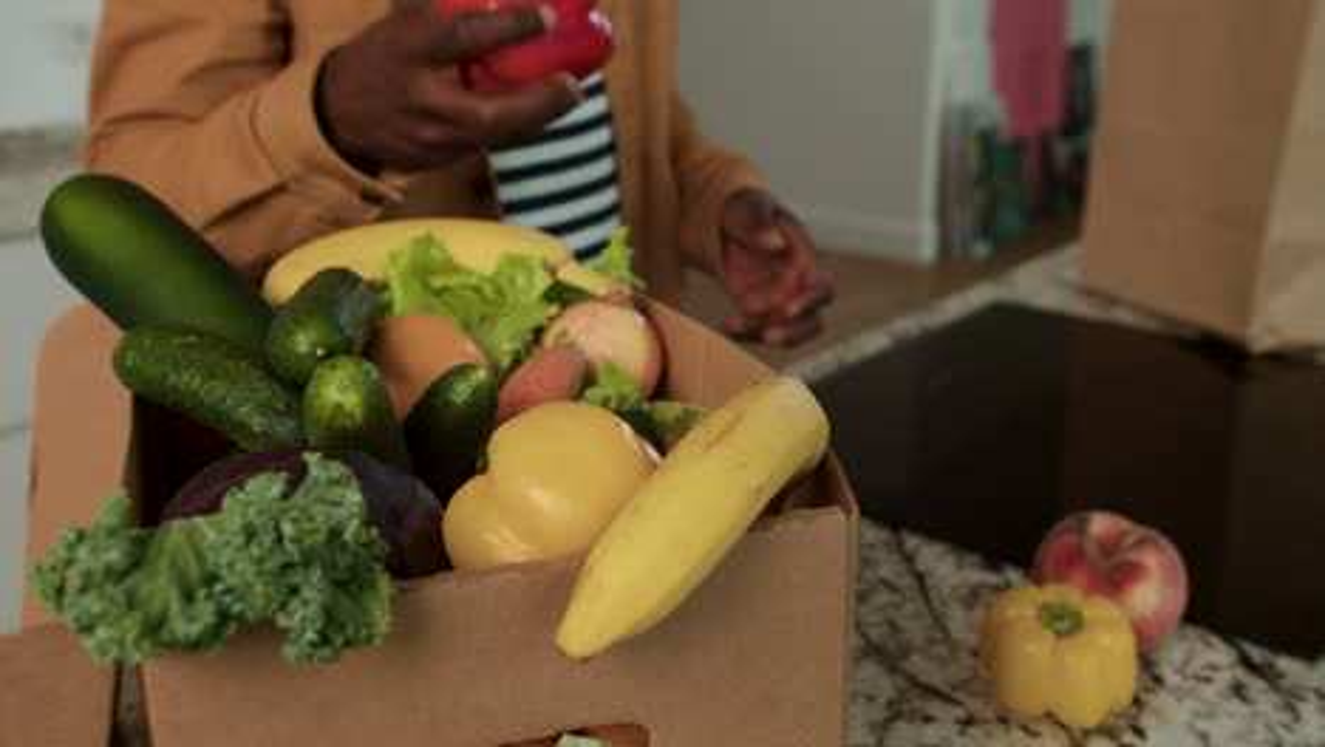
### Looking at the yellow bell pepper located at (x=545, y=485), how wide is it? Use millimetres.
72 mm

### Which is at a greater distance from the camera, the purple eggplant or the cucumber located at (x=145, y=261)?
The cucumber

